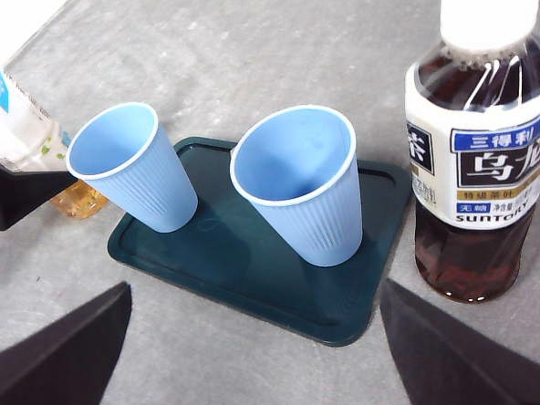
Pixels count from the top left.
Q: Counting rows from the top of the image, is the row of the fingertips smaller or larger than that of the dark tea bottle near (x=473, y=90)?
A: larger
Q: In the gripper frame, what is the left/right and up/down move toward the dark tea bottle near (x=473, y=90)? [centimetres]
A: 8.1 centimeters to the right, 5.3 centimeters up
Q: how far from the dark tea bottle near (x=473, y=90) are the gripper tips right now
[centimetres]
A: 11.0 centimeters
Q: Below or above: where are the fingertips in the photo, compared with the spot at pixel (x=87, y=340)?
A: above
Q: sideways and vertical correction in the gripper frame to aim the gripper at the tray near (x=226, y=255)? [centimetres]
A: 2.6 centimeters to the left, 10.9 centimeters down
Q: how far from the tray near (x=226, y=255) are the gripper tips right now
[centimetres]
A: 24.1 centimeters
